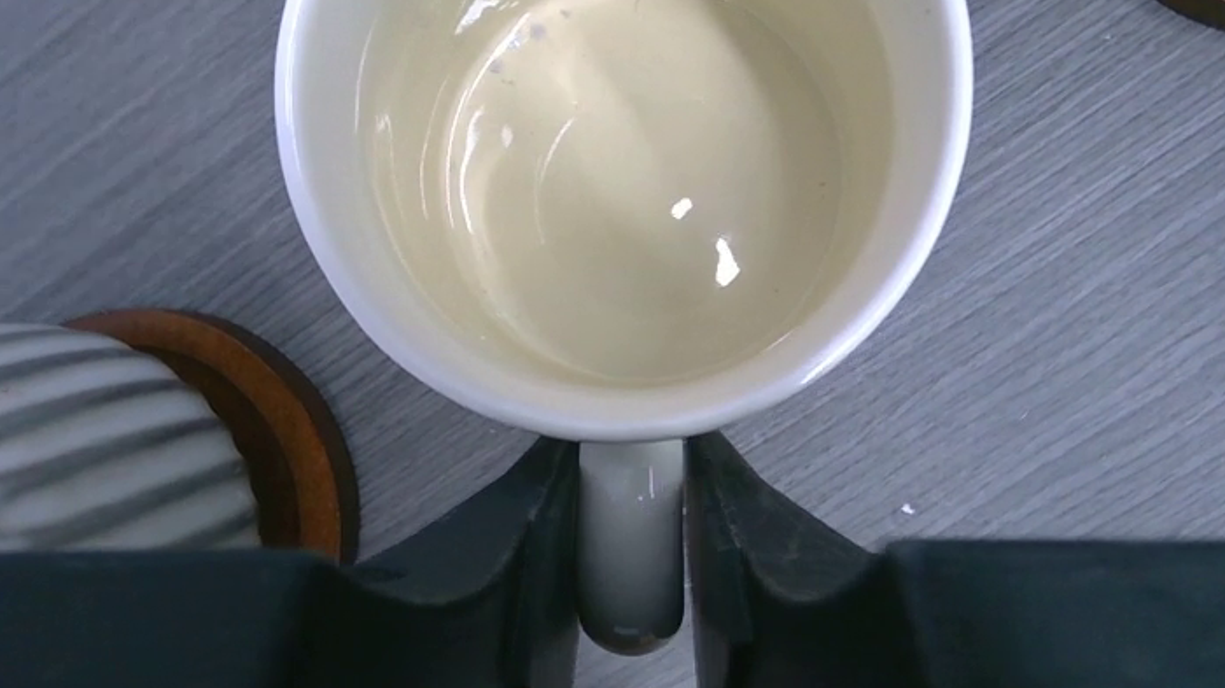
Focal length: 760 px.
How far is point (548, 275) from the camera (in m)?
0.133
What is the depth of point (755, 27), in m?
0.130
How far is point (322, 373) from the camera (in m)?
0.200
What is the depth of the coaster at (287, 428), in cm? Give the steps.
Real span: about 8.0 cm
Opposite edges: (149, 308), (356, 538)
Span in pixels = sqrt((356 - 149)^2 + (538 - 308)^2) = 309 px
Depth = focal length * real span / span in pixels = 760 * 8.0 / 309 = 19.7 cm
